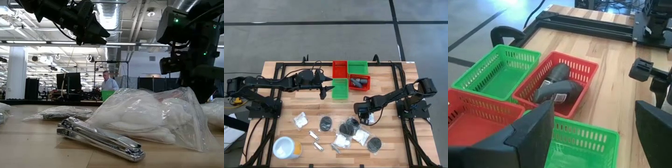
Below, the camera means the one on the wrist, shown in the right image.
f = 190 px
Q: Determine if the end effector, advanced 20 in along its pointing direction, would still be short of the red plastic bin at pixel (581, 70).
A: Nope
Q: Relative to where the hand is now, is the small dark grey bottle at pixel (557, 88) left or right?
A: Left
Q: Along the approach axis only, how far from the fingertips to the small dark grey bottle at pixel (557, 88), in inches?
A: 8 in
